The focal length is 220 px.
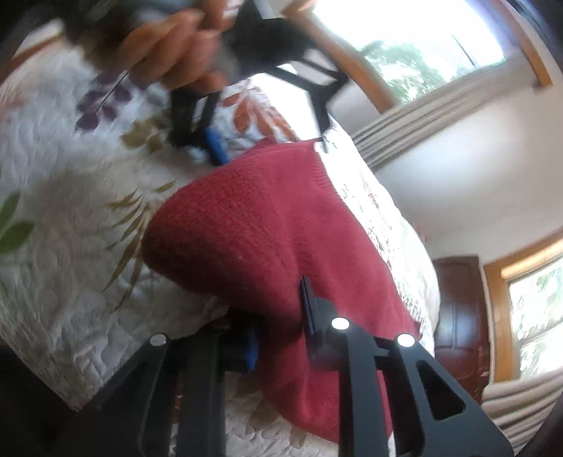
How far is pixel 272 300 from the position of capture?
8.5 cm

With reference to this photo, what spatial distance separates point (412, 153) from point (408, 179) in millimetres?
233

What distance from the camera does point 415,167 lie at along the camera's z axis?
4.928 feet

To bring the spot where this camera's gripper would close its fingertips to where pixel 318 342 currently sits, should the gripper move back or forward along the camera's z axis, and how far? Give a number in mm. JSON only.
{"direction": "back", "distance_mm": 59}

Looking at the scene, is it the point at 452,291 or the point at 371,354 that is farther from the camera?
the point at 452,291

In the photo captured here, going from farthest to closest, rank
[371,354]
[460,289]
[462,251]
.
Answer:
[462,251]
[460,289]
[371,354]

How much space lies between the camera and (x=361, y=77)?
4.348ft

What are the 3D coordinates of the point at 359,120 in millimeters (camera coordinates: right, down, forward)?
(619, -917, 1526)

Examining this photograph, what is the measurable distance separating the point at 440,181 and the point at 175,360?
202.6 centimetres

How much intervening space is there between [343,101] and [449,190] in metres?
1.19

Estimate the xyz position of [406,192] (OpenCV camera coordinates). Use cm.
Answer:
(108.7, -34.6, 167.1)

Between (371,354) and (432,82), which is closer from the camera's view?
(371,354)

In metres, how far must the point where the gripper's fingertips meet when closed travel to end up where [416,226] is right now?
2.12

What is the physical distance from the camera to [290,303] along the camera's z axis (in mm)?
91

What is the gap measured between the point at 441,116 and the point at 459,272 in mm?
1205

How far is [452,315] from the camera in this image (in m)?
0.99

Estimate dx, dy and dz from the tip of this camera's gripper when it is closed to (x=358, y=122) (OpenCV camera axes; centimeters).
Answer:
(61.5, -93.5, 141.5)

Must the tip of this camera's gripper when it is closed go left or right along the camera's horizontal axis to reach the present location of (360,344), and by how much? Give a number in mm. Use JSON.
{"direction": "right", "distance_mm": 25}

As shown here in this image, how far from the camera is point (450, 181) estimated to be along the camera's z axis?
1.41 metres

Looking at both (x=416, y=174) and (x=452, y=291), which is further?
(x=416, y=174)

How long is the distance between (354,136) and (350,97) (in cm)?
33.8

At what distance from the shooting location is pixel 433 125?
121.5 centimetres

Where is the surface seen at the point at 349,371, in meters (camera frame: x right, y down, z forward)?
(0.019, 0.041, 0.051)

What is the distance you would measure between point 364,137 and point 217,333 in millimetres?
1781

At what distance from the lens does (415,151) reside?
4.686 feet

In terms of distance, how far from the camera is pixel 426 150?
1.37 m

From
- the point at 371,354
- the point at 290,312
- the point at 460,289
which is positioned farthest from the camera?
the point at 460,289
